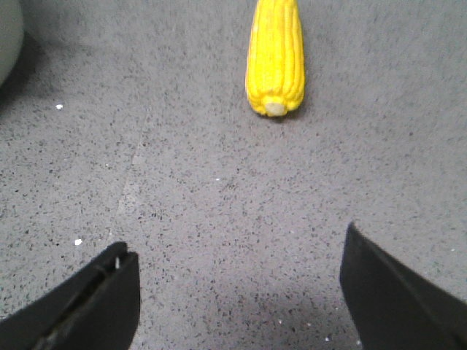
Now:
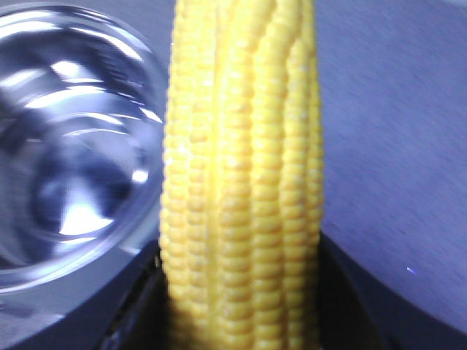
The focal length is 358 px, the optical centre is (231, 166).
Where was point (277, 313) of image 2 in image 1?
moved
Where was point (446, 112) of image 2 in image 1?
out of view
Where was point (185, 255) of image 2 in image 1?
moved
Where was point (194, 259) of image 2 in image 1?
moved
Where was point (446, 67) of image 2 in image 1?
out of view
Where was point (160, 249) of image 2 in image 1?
moved
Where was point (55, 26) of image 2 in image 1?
out of view
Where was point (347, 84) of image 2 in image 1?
out of view
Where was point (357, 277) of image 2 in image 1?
on the gripper
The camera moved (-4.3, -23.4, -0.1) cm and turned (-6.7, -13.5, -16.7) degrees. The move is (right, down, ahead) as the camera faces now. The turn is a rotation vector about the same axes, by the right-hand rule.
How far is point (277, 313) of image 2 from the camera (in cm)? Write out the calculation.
Match in image 1: it moved, so can't triangulate
Depth ≈ 8.4 cm
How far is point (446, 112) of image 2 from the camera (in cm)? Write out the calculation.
Match in image 1: out of view, so can't triangulate
Depth ≈ 41.1 cm
